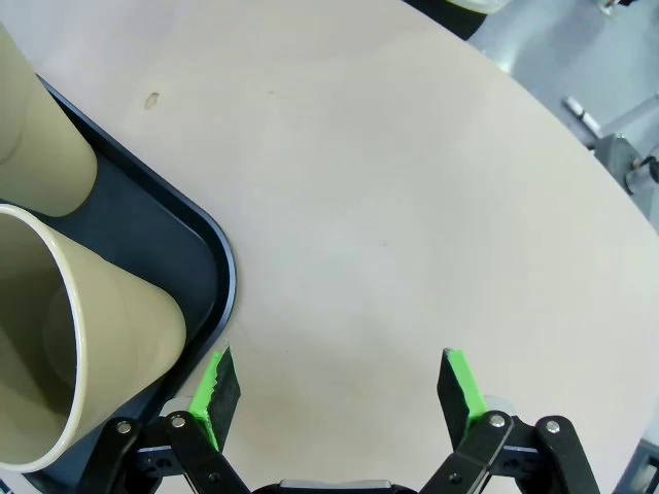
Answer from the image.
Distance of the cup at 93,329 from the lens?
About 90 millimetres from the camera.

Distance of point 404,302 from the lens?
About 260 millimetres from the camera.

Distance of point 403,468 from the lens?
About 241 millimetres from the camera.

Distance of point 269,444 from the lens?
About 232 millimetres from the camera.

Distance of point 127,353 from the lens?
About 119 millimetres from the camera.

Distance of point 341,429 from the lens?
About 240 millimetres from the camera.

